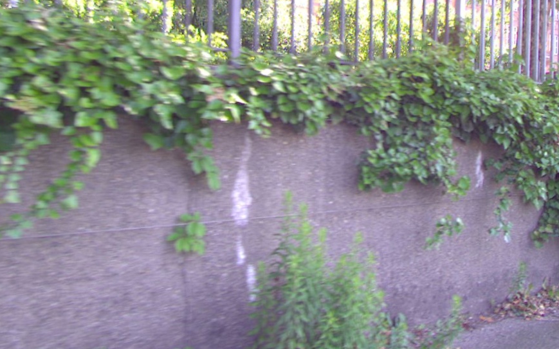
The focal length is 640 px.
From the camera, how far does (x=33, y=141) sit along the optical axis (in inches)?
100

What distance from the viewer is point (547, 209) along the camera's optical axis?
5153 millimetres

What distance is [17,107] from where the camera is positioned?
2444 millimetres

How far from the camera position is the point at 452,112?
4034 mm

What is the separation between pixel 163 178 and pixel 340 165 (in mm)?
1141

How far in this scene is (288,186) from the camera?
359cm

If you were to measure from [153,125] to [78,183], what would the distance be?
16.3 inches

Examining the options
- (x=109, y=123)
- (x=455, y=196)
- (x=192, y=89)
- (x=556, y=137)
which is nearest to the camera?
(x=109, y=123)

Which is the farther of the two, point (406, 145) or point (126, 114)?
point (406, 145)

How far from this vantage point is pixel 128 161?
3.03 metres

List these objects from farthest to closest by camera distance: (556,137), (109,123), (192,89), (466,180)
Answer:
(556,137), (466,180), (192,89), (109,123)

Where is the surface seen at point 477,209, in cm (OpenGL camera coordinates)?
(147, -25, -465)

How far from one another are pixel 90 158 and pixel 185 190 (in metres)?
0.63

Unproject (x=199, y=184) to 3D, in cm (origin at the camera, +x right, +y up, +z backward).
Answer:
(-40, -4, -326)

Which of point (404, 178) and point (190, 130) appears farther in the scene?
point (404, 178)

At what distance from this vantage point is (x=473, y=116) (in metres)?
4.41

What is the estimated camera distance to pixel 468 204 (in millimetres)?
4595

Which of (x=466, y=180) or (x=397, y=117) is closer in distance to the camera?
(x=397, y=117)

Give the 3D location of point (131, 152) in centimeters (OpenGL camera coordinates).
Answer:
(-68, 10, -304)

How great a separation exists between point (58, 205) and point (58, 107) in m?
0.44

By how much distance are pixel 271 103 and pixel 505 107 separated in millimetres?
1835

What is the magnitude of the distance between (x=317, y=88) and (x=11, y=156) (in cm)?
149

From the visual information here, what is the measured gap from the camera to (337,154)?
3.79 m
